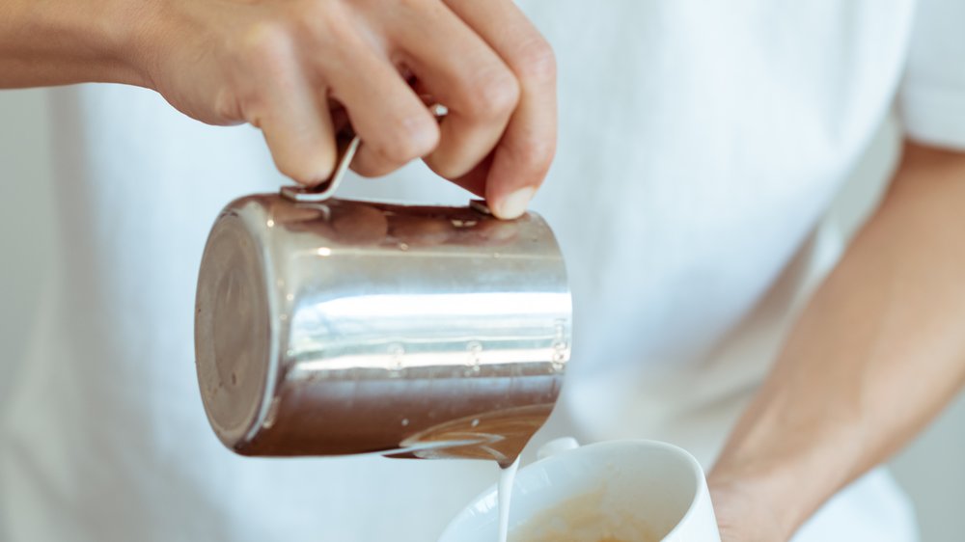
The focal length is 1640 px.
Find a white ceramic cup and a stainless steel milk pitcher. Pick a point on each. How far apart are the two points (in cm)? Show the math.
White ceramic cup: at (599, 497), depth ≈ 52.0 cm
Stainless steel milk pitcher: at (377, 328), depth ≈ 42.3 cm
Gap in the image plane ≈ 8.6 cm
Depth gap = 52.0 - 42.3 = 9.7 cm
Total distance = sqrt(gap in the image plane^2 + depth gap^2) = sqrt(8.6^2 + 9.7^2) = 13.0 cm
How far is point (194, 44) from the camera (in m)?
0.439
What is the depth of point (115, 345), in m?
0.678
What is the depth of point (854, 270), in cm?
70.1
